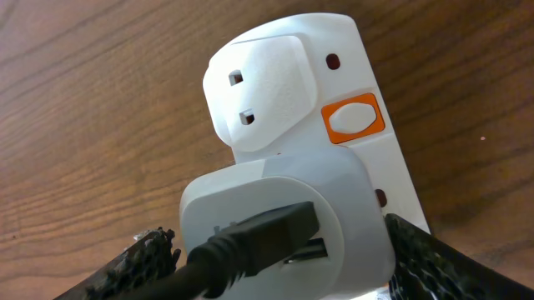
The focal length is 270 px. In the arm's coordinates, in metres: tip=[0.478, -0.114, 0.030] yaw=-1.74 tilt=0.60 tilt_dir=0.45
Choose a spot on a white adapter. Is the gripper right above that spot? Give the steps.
White adapter: at (319, 176)
Going straight down, the gripper lands at: (263, 247)
Error right in the picture ≈ 0.022 m
Error up in the picture ≈ 0.026 m
Picture right, in the arm's axes = (cos(yaw), sin(yaw)) = (cos(-1.74), sin(-1.74)) = (-0.168, -0.986)
Picture up, in the arm's axes = (-sin(yaw), cos(yaw)) = (0.986, -0.168)
Move = error right × picture right + error up × picture up = 0.022 × (-0.168, -0.986) + 0.026 × (0.986, -0.168) = (0.022, -0.026) m
Goal = tip + move = (0.478, -0.114) + (0.022, -0.026) = (0.500, -0.140) m
Length of the move = √(0.022² + (-0.026)²) = 0.034 m
Lined up (within 0.02 m)? 0.034 ≥ 0.02, so no
